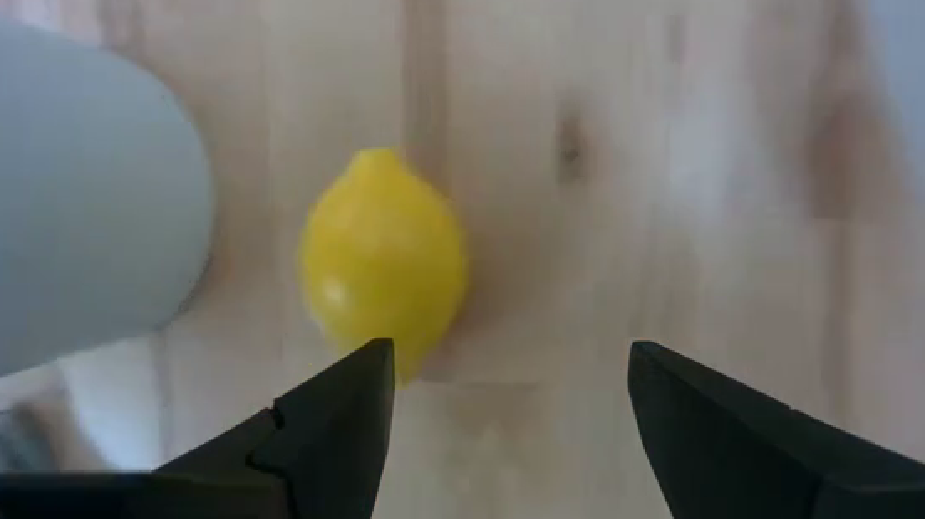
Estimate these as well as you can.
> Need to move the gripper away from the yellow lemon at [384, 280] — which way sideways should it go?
Right
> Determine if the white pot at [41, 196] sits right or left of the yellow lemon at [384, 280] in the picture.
Left
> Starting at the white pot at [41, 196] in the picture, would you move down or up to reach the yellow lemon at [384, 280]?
Down
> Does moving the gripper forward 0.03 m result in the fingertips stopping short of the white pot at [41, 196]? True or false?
False
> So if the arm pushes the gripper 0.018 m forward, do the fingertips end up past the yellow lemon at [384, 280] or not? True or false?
False
